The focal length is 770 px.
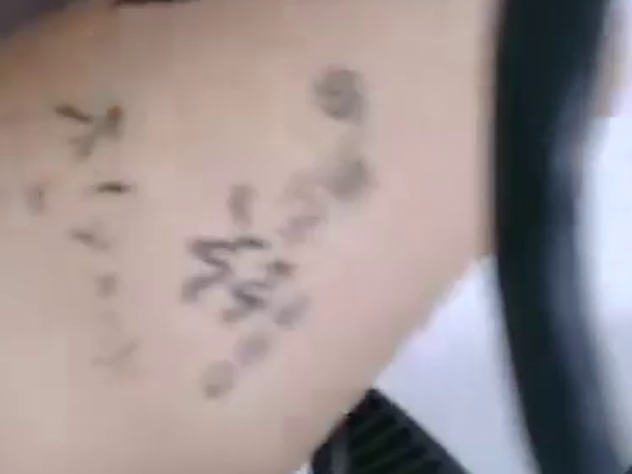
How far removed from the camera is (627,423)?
23.9 centimetres

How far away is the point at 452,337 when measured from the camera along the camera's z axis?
0.183m

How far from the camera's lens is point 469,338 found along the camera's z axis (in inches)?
7.34

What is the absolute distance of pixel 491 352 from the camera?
0.193 m

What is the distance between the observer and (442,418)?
0.648ft

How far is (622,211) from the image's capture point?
7.45 inches

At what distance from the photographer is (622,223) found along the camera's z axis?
0.191 meters

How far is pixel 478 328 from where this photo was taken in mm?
186

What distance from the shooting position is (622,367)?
0.222m
